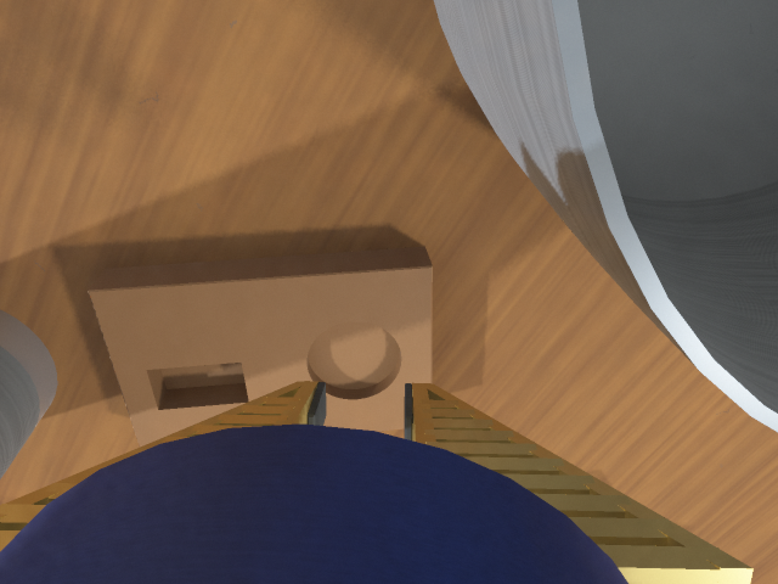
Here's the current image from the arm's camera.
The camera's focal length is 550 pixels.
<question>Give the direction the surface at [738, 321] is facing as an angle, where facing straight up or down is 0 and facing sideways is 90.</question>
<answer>87°</answer>
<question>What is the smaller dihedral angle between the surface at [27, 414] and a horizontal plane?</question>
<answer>90°</answer>
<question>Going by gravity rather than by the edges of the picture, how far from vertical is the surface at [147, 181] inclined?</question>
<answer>90°</answer>
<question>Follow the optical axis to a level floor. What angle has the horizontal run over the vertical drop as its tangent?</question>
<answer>29°</answer>
